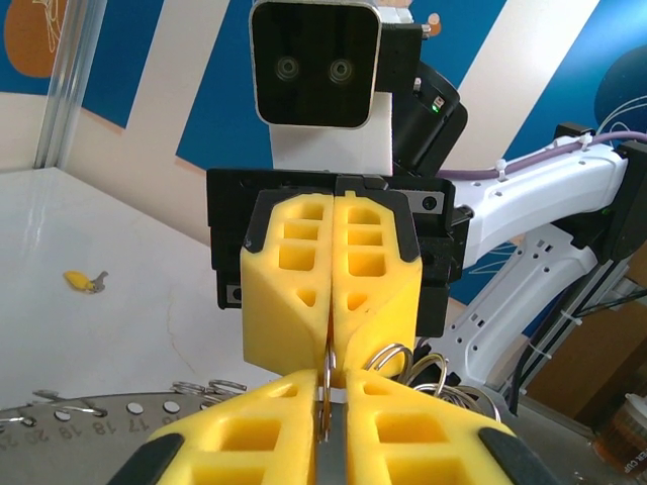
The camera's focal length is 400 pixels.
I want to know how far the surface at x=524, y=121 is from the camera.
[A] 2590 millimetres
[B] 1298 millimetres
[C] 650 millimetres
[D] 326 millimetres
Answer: [C]
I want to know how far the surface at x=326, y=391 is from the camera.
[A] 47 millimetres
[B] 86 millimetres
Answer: [B]
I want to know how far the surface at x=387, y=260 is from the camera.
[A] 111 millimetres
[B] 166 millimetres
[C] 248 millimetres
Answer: [A]
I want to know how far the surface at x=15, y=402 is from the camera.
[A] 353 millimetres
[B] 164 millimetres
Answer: [A]
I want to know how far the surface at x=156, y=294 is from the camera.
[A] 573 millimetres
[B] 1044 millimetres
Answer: [A]
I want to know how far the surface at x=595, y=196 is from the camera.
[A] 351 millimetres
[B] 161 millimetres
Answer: [A]
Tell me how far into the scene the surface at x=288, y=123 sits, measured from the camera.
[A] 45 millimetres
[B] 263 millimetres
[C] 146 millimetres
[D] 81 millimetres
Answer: [C]
